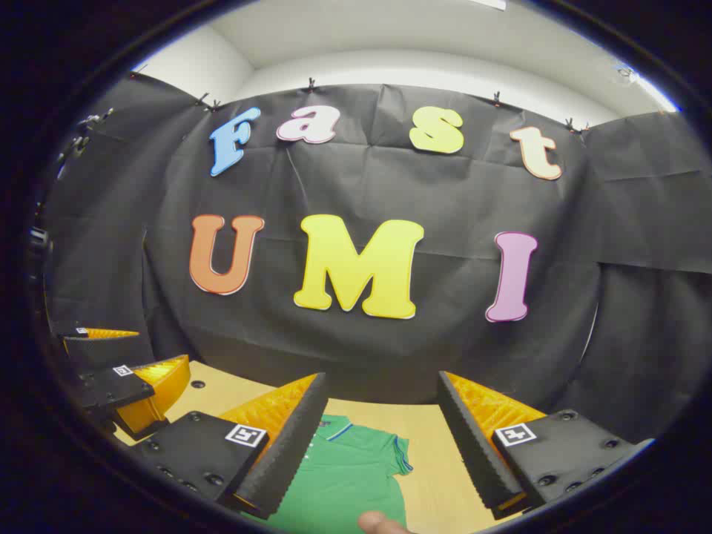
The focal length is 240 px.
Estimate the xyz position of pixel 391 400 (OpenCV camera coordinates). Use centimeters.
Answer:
(10.9, 50.7, 67.6)

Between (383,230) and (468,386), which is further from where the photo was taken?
(383,230)

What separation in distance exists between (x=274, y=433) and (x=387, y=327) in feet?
2.041

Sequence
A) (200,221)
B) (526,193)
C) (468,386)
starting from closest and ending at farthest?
(468,386)
(526,193)
(200,221)

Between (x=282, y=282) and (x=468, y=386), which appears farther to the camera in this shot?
(x=282, y=282)

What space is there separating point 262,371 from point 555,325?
1.046m

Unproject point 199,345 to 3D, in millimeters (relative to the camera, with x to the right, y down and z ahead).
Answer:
(-611, 332, 724)

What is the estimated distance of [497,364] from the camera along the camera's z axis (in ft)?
2.042

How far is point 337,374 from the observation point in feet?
2.239

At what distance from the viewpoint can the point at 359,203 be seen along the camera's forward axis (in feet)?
2.315

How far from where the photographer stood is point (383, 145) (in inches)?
28.46

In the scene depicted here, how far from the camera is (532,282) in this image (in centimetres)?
61.2

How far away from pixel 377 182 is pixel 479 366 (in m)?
0.746

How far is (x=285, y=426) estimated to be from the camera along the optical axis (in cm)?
7.7

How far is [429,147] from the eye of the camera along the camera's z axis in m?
0.707

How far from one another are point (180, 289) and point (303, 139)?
30.82 inches

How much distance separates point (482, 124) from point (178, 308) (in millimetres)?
1448

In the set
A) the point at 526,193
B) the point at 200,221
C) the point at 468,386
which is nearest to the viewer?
the point at 468,386

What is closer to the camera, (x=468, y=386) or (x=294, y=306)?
(x=468, y=386)

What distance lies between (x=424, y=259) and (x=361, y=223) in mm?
220

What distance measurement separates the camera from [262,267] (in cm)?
72.1

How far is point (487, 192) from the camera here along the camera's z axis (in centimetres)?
66.3

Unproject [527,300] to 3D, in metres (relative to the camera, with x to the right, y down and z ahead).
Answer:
(0.544, 0.117, 0.612)
